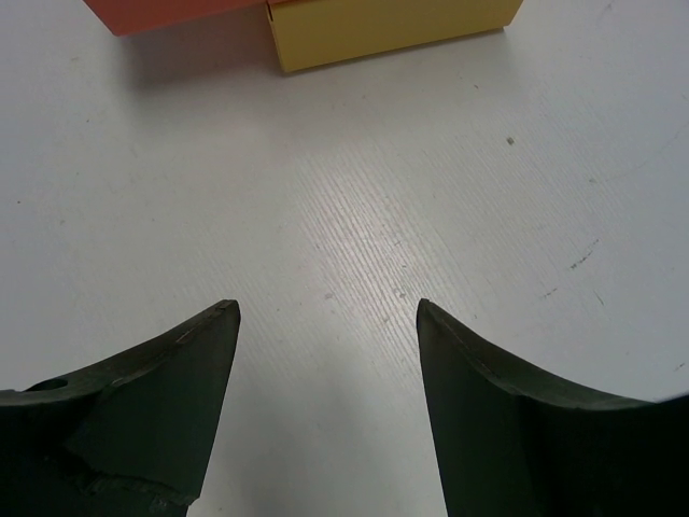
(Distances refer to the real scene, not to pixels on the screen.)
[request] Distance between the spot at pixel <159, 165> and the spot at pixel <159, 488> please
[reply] 30.5 centimetres
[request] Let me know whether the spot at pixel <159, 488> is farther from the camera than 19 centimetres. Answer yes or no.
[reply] no
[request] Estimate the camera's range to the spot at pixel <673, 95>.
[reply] 35.5 centimetres
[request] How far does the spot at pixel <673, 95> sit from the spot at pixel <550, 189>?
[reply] 14.1 centimetres
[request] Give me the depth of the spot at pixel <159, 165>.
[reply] 34.2 centimetres
